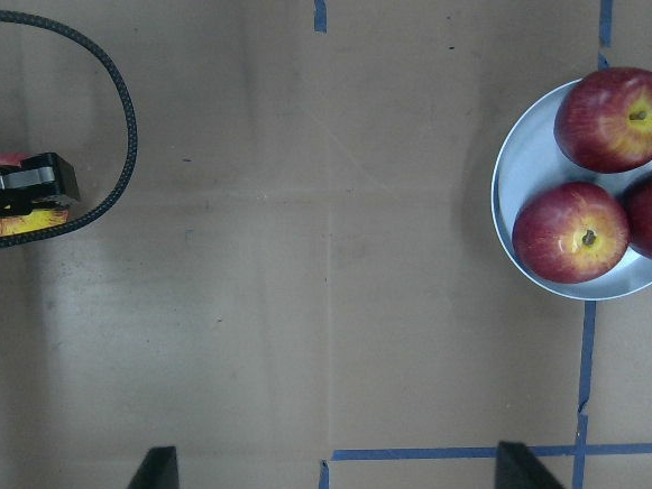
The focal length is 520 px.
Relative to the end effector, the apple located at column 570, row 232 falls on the right.
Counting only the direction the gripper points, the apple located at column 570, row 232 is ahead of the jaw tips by 23.1 centimetres.
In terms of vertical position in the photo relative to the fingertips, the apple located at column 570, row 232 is further up.
